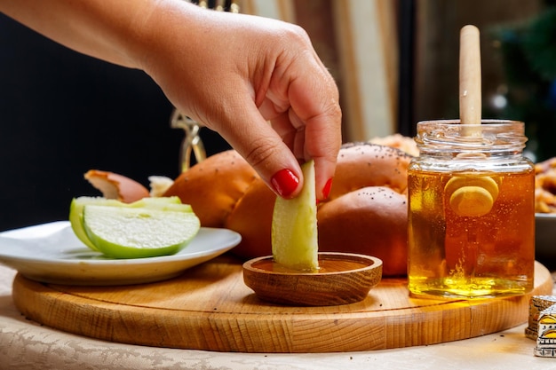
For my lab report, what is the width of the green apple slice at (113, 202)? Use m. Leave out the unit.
0.039
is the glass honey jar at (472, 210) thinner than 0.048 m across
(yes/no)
no
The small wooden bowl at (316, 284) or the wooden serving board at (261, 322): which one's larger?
wooden serving board
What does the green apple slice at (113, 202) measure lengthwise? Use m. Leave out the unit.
0.089
